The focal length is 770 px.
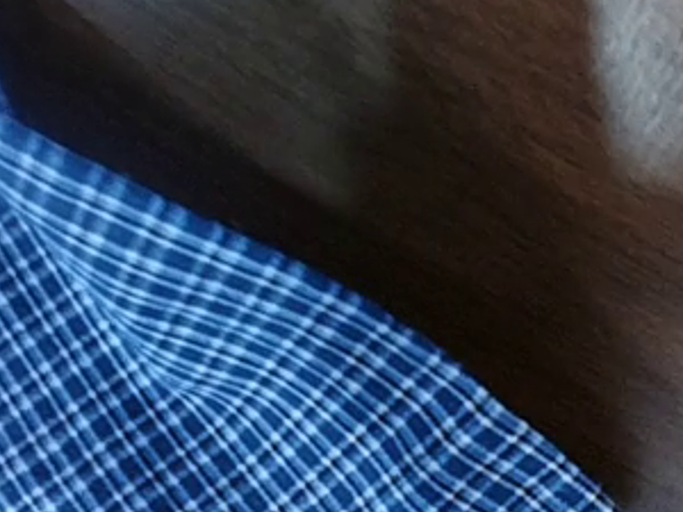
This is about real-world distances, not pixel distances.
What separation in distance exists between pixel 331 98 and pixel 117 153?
0.045 m

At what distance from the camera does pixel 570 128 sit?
125mm

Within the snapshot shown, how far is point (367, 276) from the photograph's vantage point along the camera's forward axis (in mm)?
140

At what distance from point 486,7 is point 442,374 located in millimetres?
61

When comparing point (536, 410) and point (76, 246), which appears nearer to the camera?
point (76, 246)

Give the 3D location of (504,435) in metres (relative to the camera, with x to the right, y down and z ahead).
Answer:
(0.024, 0.028, 0.114)

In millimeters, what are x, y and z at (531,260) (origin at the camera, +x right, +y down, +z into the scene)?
(33, 1, 132)

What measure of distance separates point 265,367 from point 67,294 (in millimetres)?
44

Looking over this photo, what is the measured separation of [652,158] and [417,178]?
4.1 cm

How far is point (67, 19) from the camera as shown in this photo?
0.467 ft

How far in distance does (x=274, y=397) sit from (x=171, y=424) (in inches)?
0.92

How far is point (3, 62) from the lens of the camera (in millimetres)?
148

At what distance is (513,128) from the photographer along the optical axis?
0.128 metres

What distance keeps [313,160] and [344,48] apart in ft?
0.067

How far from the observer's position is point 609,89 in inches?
4.81

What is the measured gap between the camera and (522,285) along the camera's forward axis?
13.4 centimetres

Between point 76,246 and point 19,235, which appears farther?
point 19,235

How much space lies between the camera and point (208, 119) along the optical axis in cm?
14.0

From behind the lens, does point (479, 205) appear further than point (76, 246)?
Yes

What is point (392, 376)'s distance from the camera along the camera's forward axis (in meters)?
0.116

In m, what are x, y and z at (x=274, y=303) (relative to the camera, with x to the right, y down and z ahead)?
(-0.010, 0.007, 0.111)
